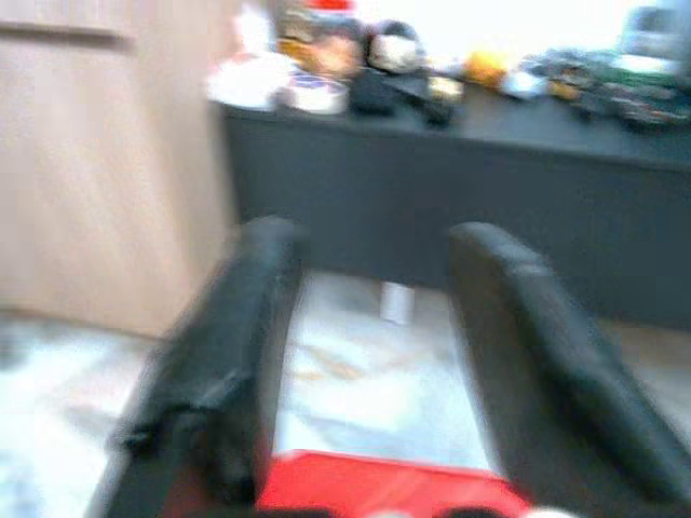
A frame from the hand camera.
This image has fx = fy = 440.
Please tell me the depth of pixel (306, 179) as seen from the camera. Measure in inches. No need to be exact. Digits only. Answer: 33
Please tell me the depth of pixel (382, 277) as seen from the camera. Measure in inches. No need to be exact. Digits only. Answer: 37
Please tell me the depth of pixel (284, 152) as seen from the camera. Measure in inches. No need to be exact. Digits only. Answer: 32
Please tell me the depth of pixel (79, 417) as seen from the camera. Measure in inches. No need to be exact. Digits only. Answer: 36
